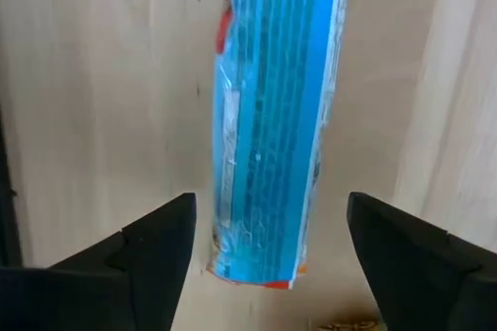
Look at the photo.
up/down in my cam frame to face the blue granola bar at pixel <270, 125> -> up
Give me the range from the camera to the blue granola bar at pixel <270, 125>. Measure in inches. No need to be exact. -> 4
